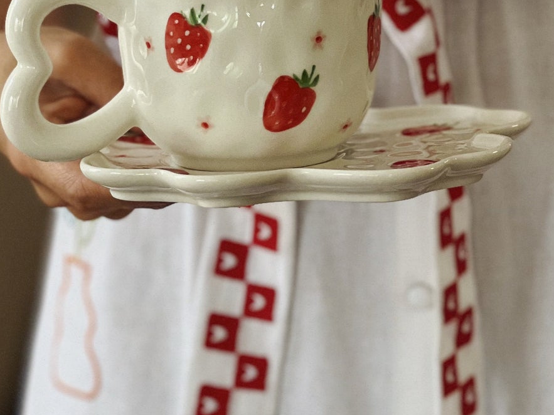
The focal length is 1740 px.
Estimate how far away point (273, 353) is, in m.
0.768
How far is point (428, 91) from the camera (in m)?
0.744
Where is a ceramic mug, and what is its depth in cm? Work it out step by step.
Pixel: (210, 56)
Edge pixels: (7, 81), (377, 45)
Size in pixels = sqrt((377 - 7)^2 + (81 - 45)^2) = 372 px
Real size: about 13.4 cm
Depth = focal length * real size / size in pixels = 1740 * 13.4 / 372 = 62.7 cm
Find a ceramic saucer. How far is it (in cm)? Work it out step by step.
Pixel: (343, 178)
Edge pixels: (86, 174), (528, 123)
Size in pixels = sqrt((528 - 86)^2 + (174 - 123)^2) = 445 px
Real size: about 15.5 cm
Depth = focal length * real size / size in pixels = 1740 * 15.5 / 445 = 60.6 cm
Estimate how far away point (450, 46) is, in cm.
77.5
